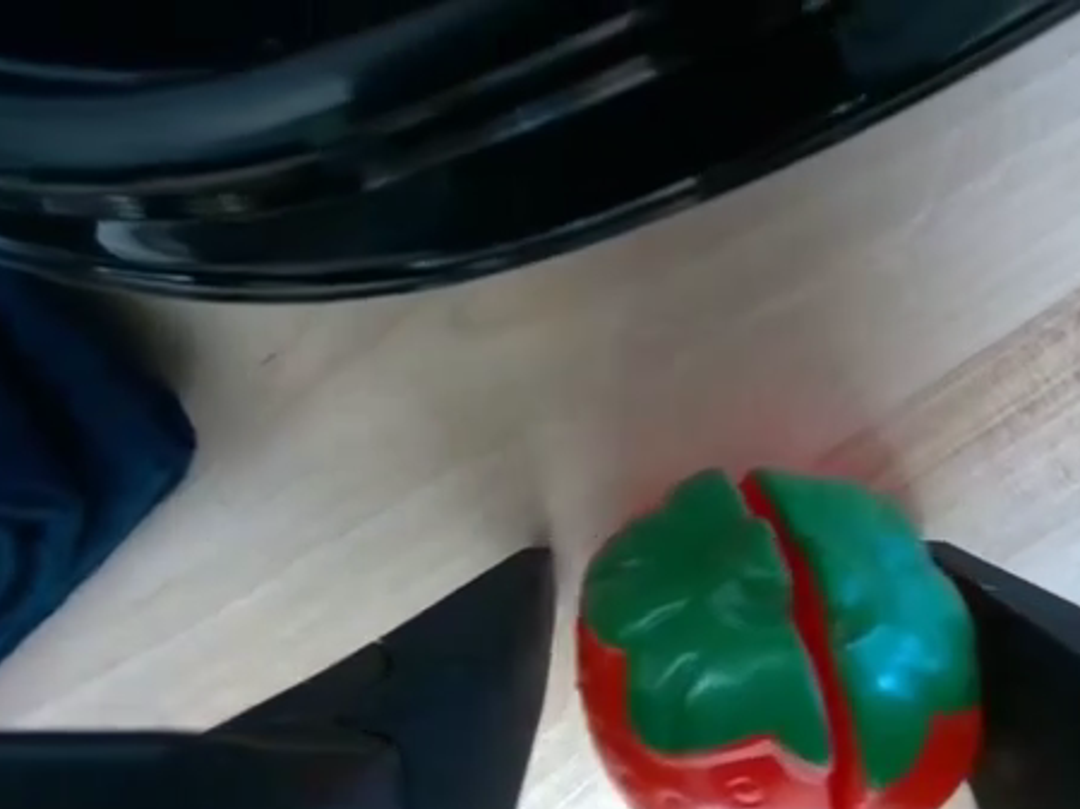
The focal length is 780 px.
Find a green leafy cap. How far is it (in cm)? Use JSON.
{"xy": [778, 685], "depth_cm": 7.6}
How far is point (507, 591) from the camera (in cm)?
9.4
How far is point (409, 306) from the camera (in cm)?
9.8
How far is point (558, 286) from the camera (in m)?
0.099
